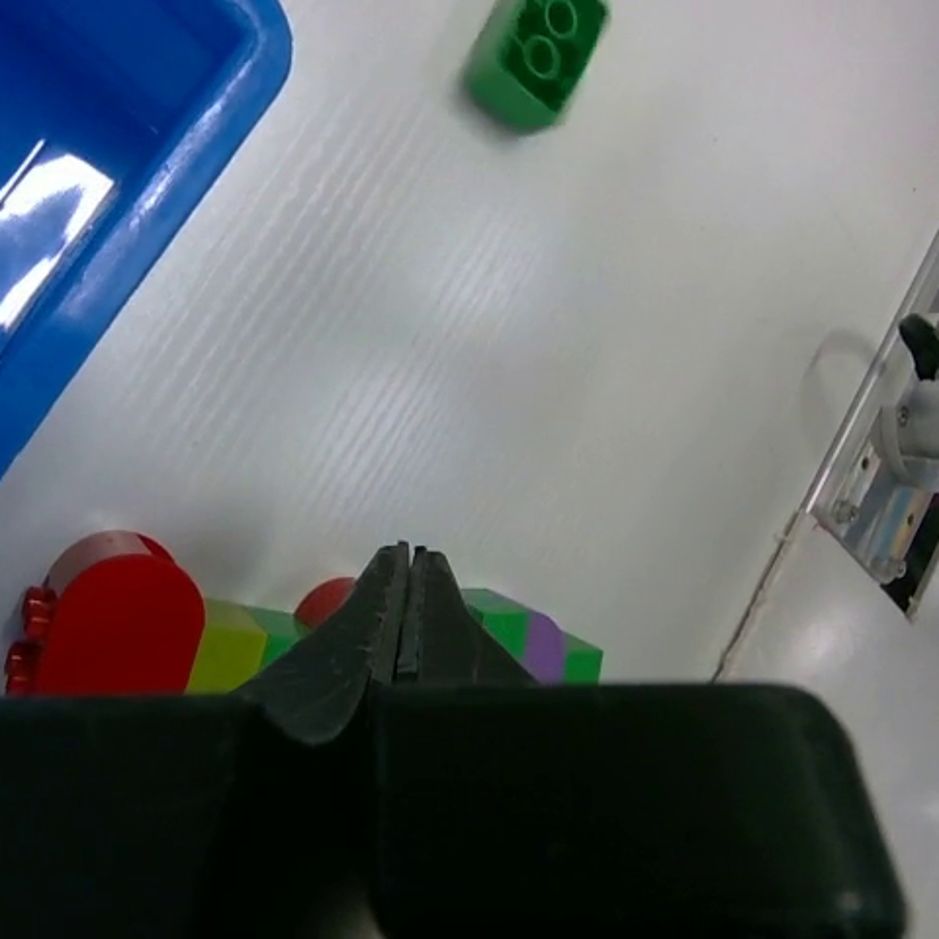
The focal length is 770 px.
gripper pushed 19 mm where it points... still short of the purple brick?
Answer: Yes
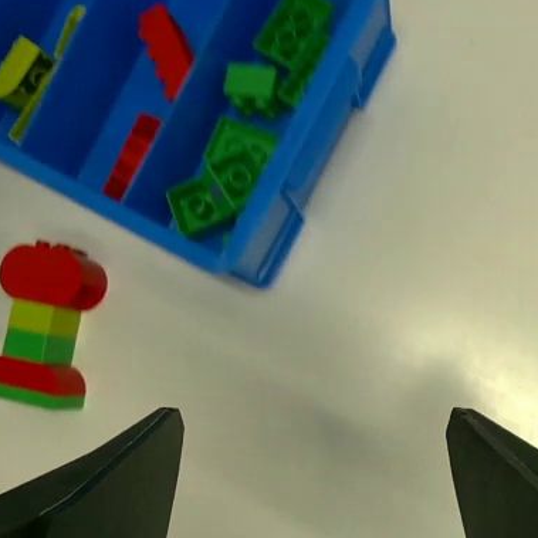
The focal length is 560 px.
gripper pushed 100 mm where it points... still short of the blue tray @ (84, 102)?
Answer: Yes
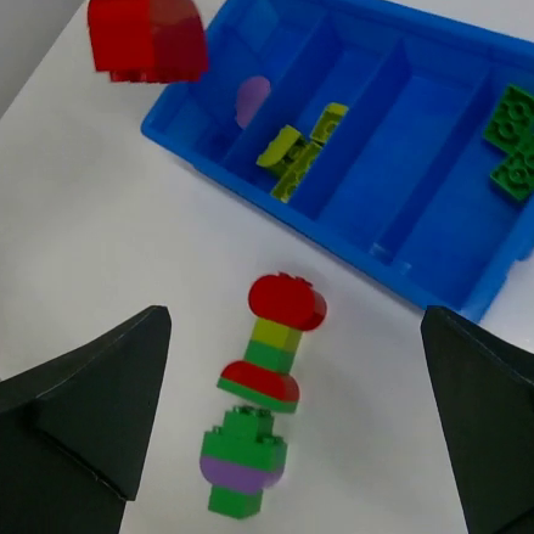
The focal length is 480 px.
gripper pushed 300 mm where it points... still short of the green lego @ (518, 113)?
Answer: No
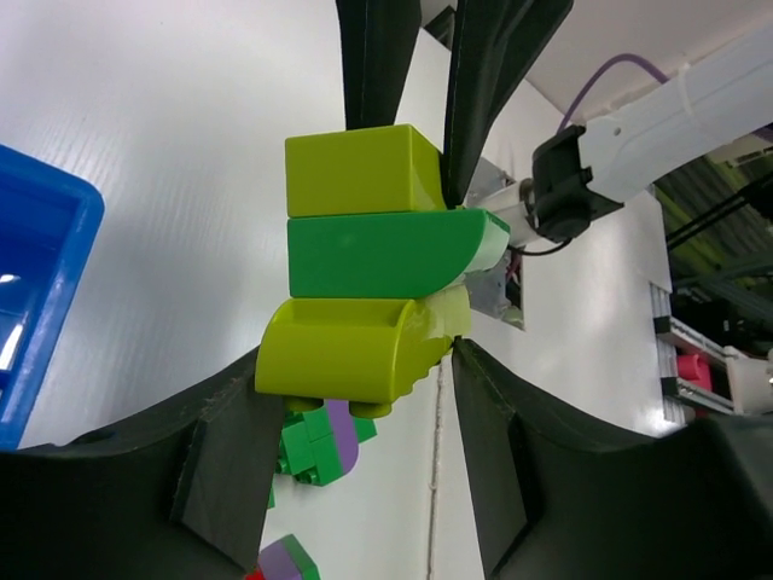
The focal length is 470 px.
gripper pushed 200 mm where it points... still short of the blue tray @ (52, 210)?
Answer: No
